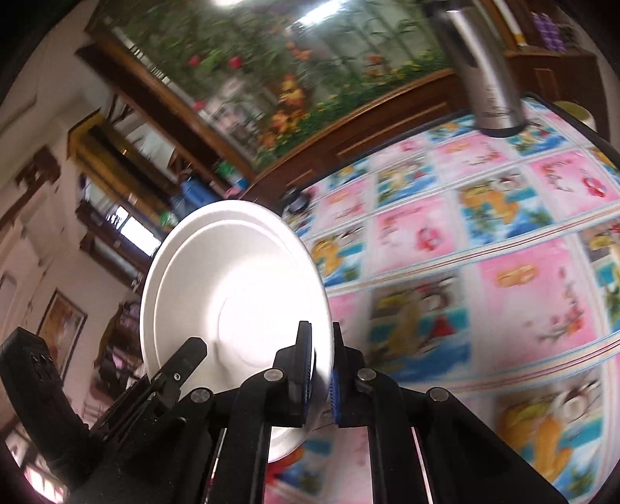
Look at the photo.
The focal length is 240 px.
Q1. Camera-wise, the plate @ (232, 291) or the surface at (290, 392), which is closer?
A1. surface at (290, 392)

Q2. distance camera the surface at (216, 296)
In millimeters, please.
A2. 167

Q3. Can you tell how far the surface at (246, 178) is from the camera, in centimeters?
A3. 144.0

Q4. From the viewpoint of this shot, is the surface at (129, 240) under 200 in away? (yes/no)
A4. yes

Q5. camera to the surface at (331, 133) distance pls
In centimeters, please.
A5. 112.2

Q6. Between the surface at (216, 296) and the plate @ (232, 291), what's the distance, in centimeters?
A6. 1.5

